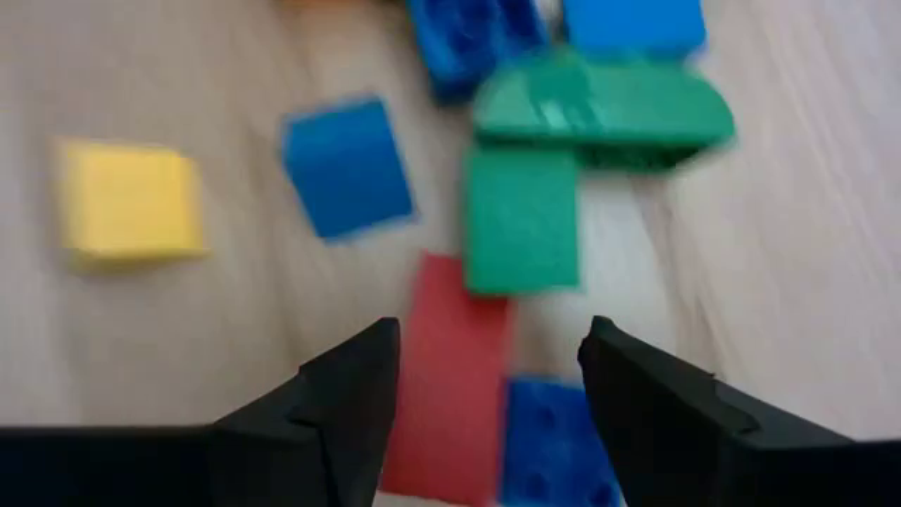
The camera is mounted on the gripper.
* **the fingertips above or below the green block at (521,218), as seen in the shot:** Below
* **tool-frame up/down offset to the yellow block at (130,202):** Up 2.5 centimeters
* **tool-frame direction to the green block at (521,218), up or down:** Up
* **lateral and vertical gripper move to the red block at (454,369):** Left 1.0 centimeters, down 1.0 centimeters
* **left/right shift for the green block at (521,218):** Right 0.7 centimeters
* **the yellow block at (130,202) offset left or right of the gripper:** Left 10.0 centimeters
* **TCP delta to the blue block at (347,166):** Left 3.9 centimeters, up 3.4 centimeters, forward 3.1 centimeters
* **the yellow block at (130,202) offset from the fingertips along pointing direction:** 2.7 centimeters
